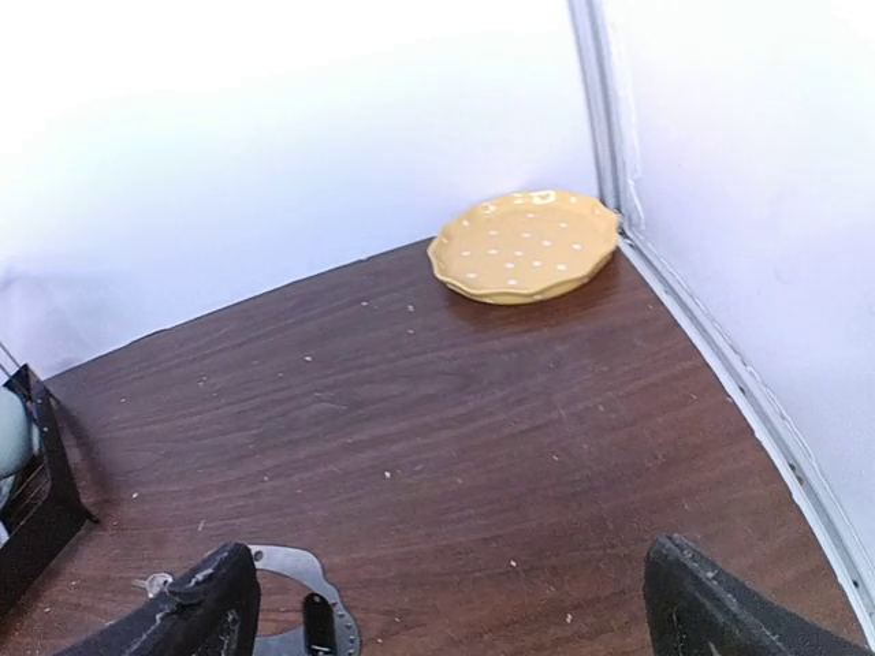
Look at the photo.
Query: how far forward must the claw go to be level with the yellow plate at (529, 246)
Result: 15 inches
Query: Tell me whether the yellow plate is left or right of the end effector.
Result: right
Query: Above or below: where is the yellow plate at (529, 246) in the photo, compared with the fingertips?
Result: above
